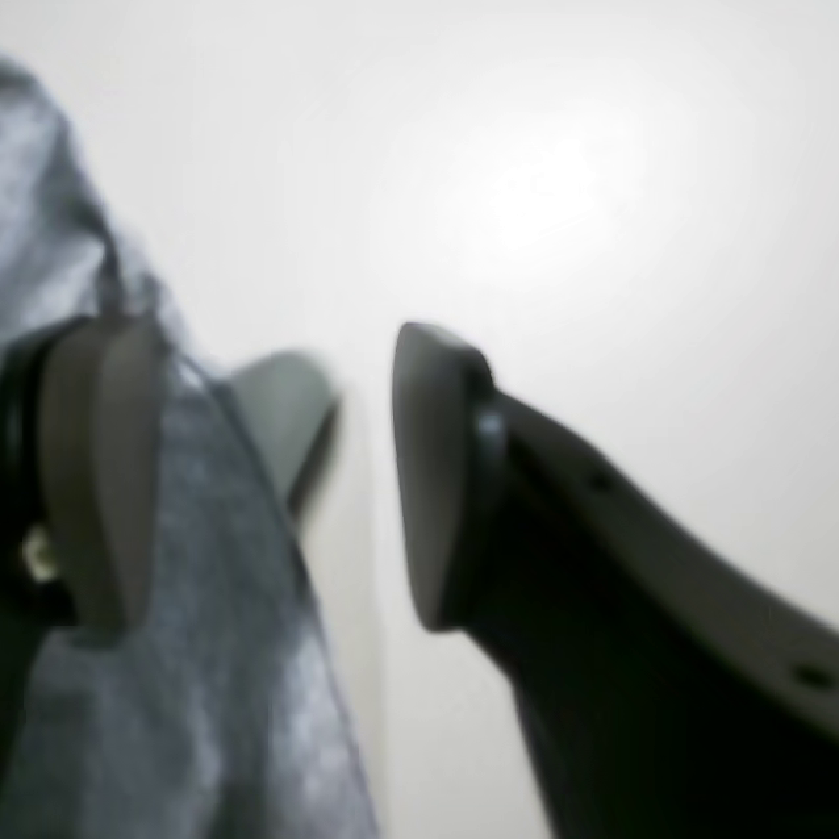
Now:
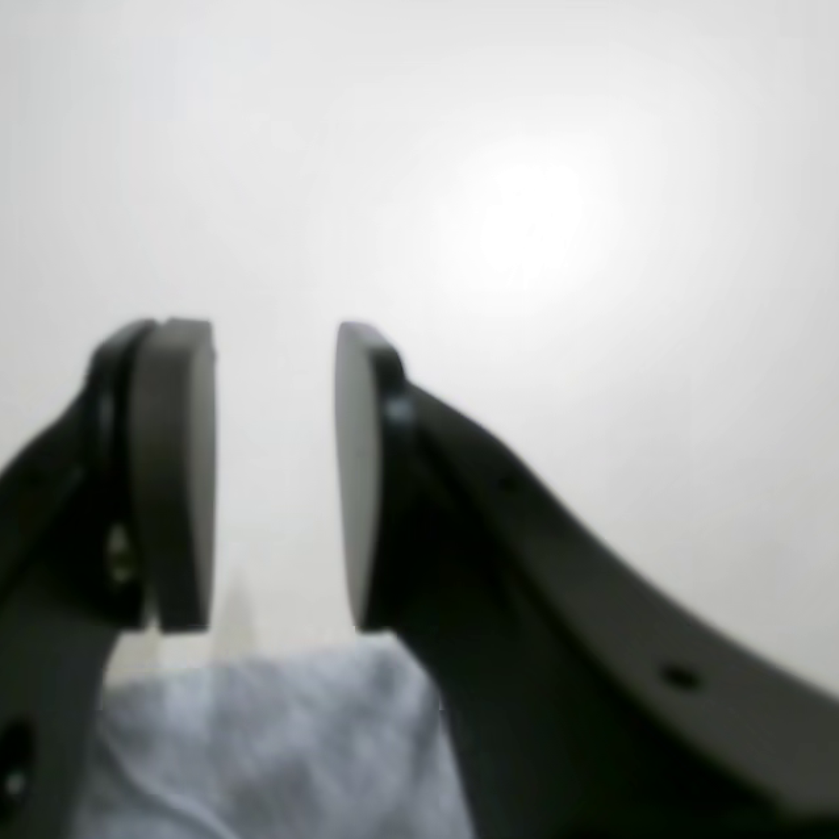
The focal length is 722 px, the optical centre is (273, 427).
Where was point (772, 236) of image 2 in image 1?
out of view
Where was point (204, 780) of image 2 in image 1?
out of view
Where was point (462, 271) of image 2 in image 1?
hidden
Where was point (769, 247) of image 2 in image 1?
out of view
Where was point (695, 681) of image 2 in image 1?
on the gripper
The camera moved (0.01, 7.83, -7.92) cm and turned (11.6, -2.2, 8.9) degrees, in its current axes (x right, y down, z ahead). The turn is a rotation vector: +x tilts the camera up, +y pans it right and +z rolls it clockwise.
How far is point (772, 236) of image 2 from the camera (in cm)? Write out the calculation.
Same point in image 1: out of view, so can't triangulate
Depth by eye ≈ 22.2 cm
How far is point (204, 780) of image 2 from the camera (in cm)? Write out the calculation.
Same point in image 1: out of view, so can't triangulate
Depth by eye ≈ 16.4 cm
